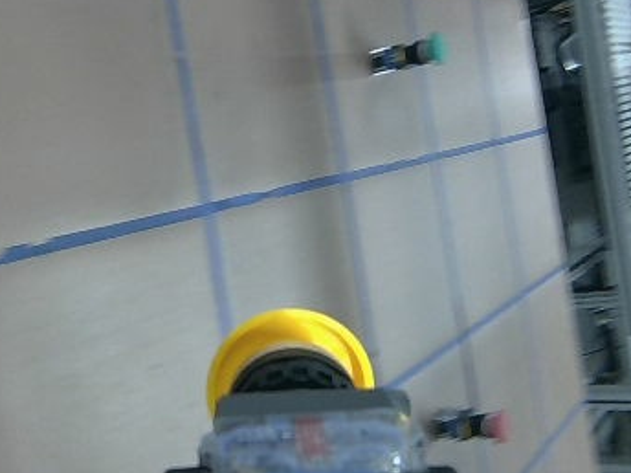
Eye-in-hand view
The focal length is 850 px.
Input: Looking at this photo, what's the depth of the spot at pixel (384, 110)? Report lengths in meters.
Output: ~1.03 meters
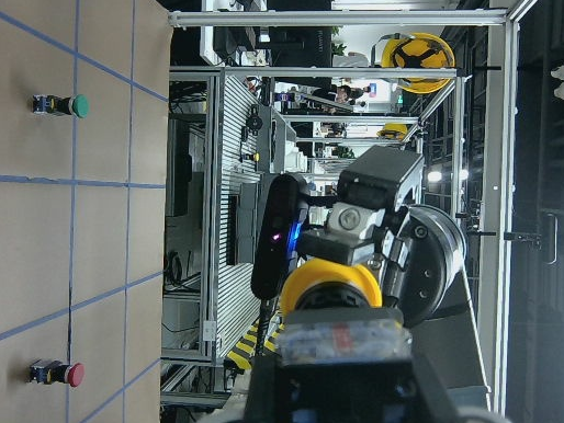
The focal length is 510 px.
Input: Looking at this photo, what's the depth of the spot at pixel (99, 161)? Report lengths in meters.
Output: ~1.05 meters
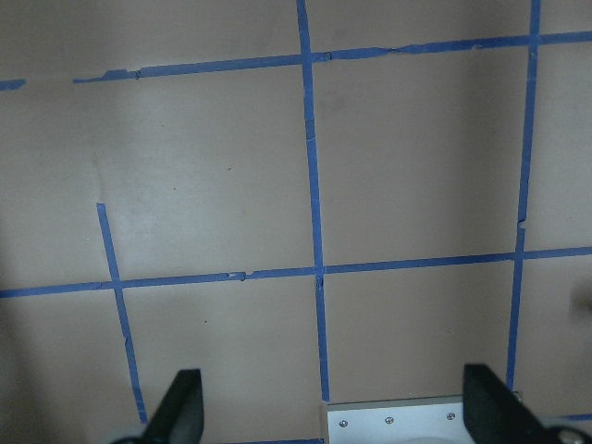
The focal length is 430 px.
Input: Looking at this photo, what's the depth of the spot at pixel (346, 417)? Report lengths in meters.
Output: ~0.57 meters
